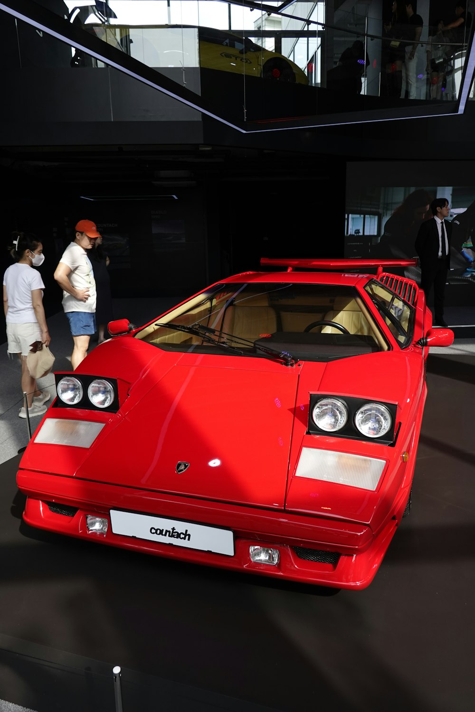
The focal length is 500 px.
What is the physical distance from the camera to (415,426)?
238 cm

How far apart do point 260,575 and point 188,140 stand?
5.59 meters

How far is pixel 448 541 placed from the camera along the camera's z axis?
2.26m

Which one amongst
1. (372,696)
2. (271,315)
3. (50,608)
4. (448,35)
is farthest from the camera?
(448,35)

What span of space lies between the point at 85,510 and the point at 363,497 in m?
1.09

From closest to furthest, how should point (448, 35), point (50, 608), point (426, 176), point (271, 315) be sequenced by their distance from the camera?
point (50, 608), point (271, 315), point (448, 35), point (426, 176)

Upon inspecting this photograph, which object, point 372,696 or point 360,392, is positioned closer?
point 372,696

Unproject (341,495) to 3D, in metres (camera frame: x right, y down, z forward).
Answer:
(0.37, 0.49, 1.77)

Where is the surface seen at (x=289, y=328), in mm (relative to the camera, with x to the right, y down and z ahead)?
(307, -165, 2977)

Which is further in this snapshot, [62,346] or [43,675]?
[62,346]

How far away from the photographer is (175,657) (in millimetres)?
1689

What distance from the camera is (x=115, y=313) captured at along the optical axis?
8953 mm

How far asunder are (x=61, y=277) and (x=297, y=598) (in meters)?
3.16

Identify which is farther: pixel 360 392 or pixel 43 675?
pixel 360 392

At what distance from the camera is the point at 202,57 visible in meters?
6.09

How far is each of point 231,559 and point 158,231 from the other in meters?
9.55

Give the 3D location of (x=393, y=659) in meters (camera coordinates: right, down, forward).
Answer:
(0.52, 1.01, 1.67)

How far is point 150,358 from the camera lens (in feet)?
8.42

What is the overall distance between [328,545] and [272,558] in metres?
0.23

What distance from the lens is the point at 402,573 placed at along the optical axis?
206 cm

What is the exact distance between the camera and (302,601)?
1919 mm

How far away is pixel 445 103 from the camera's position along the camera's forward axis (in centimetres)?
450

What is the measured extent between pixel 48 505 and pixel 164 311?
7.25 m
